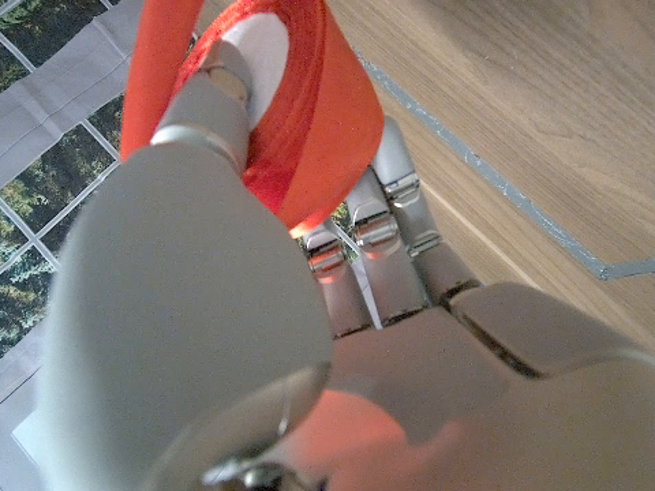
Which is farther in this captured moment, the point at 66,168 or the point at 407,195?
the point at 66,168

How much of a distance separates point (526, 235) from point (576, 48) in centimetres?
21.0

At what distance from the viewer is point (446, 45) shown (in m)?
0.29

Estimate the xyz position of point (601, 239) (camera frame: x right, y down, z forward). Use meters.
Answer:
(0.275, -0.005, 0.323)

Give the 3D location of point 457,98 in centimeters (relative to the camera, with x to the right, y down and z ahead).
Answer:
(13.2, -13.7, 32.1)

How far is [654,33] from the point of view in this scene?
200mm

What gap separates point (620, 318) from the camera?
38.1cm

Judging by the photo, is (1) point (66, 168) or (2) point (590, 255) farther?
(1) point (66, 168)

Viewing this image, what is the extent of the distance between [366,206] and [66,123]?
71.8 cm

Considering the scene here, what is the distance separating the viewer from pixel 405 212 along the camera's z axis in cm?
12.6

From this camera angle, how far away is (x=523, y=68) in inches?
10.31

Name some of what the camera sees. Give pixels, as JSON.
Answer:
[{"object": "roll", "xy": [306, 124]}]

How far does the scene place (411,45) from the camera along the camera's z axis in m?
0.32

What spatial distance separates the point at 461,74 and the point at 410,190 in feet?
0.77

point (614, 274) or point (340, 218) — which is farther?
point (340, 218)

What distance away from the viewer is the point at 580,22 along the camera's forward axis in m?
0.22

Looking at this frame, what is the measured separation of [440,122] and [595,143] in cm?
14.1

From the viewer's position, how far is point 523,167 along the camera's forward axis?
326mm
